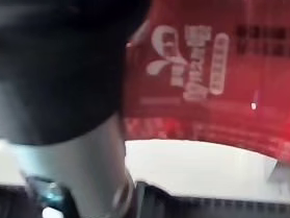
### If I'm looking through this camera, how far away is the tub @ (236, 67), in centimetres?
8.7cm

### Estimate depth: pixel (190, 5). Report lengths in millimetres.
88mm

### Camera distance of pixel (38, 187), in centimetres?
8.2cm

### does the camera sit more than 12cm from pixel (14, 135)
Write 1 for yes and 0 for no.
0

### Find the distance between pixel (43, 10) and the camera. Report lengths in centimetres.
5.3cm

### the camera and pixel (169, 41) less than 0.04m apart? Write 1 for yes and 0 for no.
0

